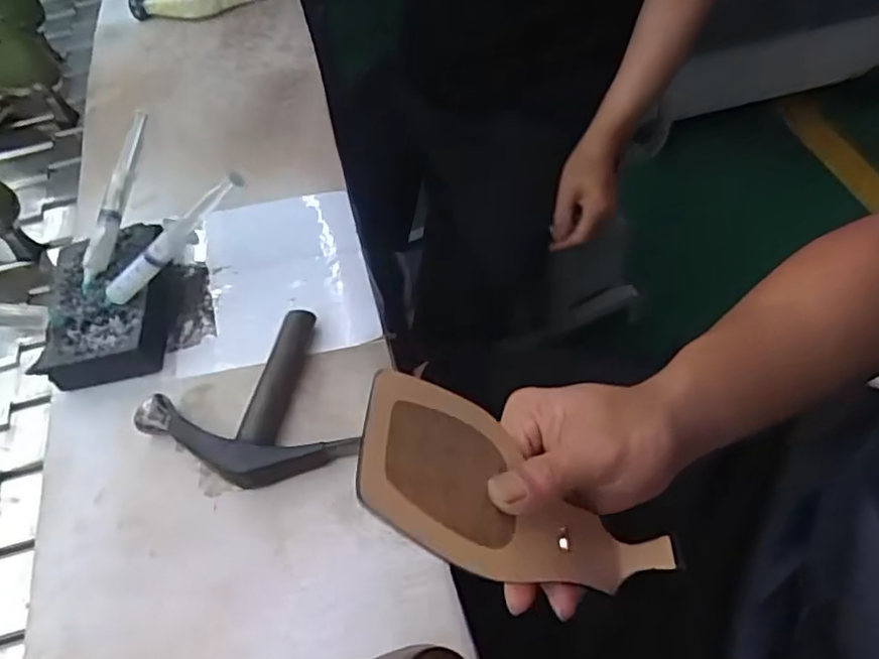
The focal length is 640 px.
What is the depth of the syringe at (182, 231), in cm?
45.0
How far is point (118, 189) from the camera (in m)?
0.498
